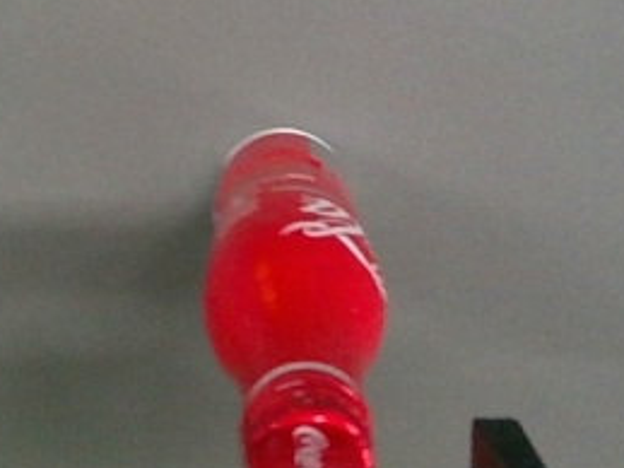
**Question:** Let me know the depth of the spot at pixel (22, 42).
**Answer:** About 334 millimeters.

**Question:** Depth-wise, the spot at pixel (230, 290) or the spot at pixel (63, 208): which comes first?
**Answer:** The spot at pixel (230, 290) is nearer the lens.

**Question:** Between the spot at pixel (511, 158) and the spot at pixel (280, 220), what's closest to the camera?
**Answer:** The spot at pixel (280, 220) is closest.

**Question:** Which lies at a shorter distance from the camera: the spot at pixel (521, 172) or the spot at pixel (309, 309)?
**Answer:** Closer: the spot at pixel (309, 309)

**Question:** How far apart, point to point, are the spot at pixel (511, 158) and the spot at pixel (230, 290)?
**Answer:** Best guess: 177 millimeters.

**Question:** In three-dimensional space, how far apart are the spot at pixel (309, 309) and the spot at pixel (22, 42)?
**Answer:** It comes to 184 millimeters.

